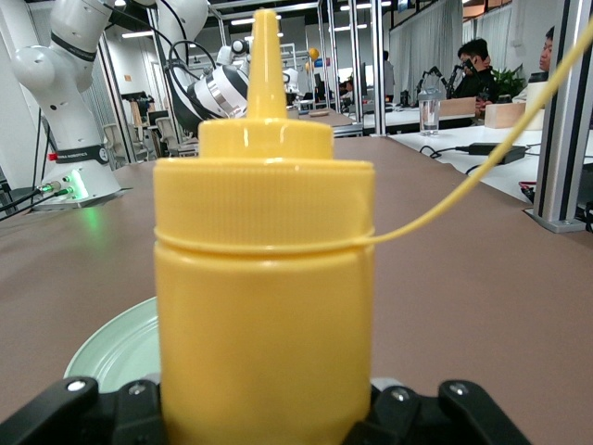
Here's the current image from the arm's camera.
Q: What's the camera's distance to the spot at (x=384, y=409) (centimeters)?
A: 10.5cm
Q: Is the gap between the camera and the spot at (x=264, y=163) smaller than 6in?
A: yes
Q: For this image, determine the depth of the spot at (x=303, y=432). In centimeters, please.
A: 8.6cm
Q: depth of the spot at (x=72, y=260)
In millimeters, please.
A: 601mm
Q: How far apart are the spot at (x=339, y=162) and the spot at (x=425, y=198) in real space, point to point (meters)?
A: 0.663m
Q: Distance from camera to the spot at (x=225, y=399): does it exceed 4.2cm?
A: yes
